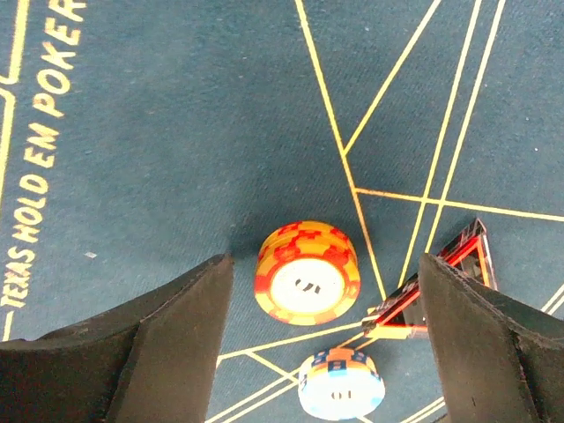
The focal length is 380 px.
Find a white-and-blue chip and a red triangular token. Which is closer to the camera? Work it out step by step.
White-and-blue chip: at (340, 383), depth ≈ 17.7 cm
Red triangular token: at (469, 262), depth ≈ 15.4 cm
Depths: 15.4 < 17.7
Closer: red triangular token
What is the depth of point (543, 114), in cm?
13.0
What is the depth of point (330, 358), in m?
0.181
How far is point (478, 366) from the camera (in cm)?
8.8
